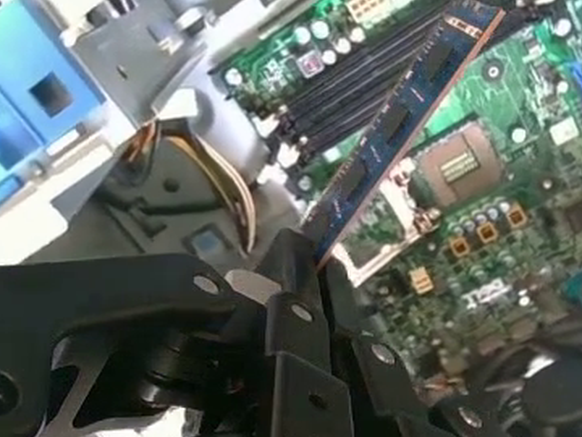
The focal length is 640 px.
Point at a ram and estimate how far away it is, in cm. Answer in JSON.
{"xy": [406, 107], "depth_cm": 14.1}
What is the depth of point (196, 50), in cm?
33.2
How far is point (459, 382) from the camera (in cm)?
39.9
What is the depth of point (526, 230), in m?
0.387
